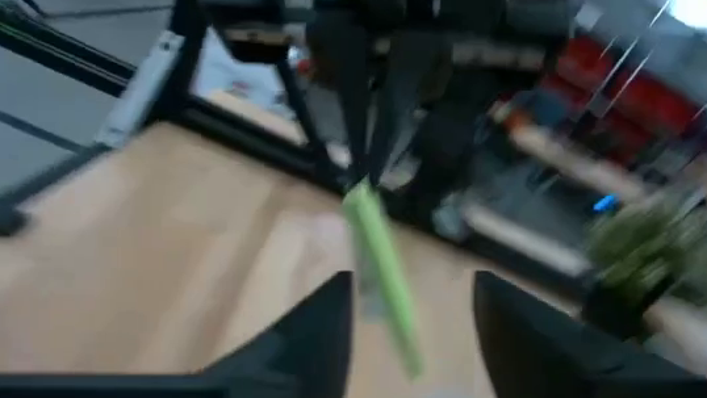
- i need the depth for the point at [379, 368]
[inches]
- Roughly 14.3 in from the viewpoint.
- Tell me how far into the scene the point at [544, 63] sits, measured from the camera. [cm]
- Approximately 21.0 cm.
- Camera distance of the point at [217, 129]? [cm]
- Roughly 56.6 cm from the viewpoint.
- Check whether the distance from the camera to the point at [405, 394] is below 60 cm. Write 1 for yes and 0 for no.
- 1
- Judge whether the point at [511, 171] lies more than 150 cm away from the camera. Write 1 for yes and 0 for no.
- 1
